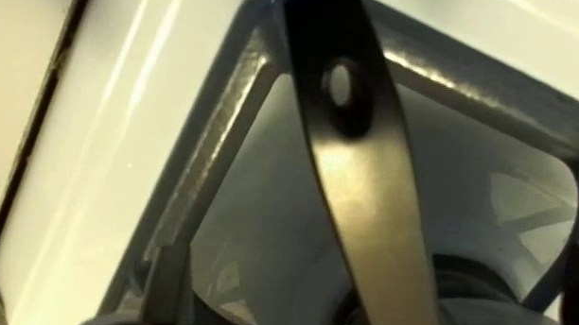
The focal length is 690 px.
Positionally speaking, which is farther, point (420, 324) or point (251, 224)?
point (251, 224)

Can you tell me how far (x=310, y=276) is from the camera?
0.919 feet

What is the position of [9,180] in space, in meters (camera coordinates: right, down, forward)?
(-0.093, 0.006, 0.227)

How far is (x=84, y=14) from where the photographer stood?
0.686 feet

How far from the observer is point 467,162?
263 mm

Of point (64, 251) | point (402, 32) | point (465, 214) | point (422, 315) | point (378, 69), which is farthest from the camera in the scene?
point (465, 214)

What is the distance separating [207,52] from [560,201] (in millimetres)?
152

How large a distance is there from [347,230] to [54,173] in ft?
0.388

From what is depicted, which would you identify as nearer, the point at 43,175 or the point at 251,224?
the point at 43,175

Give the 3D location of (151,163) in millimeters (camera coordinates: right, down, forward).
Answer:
(-47, 1, 233)

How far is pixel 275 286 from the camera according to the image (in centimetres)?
28.0

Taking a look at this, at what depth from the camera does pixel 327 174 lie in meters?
0.148

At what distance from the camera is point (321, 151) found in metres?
0.145

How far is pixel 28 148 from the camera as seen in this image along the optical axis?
22.5cm

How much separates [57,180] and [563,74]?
16.8 centimetres

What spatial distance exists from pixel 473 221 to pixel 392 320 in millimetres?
114

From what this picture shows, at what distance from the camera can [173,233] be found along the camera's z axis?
0.796ft

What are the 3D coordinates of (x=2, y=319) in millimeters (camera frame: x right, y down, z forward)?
(-100, 55, 234)

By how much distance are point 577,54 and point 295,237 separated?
11.8 cm

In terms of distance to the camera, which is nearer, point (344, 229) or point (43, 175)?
point (344, 229)

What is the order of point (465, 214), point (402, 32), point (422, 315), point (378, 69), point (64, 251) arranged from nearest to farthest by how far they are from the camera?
point (378, 69) < point (422, 315) < point (402, 32) < point (64, 251) < point (465, 214)

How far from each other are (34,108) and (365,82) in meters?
0.123

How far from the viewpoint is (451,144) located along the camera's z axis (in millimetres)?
258
